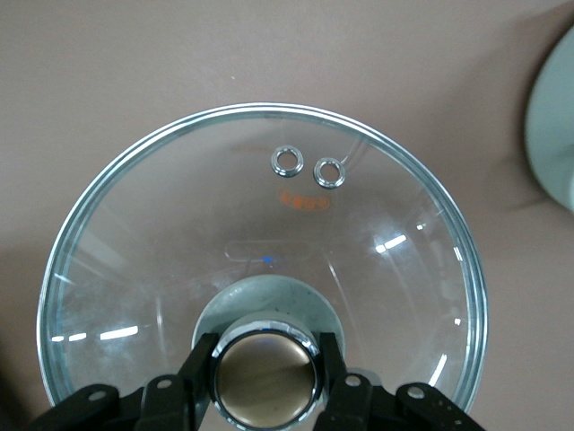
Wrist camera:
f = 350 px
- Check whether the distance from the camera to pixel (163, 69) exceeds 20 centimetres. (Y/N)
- Y.
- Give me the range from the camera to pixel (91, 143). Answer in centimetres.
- I'd estimate 38 centimetres.
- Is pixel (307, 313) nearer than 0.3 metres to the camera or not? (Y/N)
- Y.
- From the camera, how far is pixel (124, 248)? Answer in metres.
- It's roughly 0.20 metres from the lens.
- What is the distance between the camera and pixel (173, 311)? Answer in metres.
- Maybe 0.21 metres.
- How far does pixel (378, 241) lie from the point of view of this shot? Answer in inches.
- It's about 9 inches away.
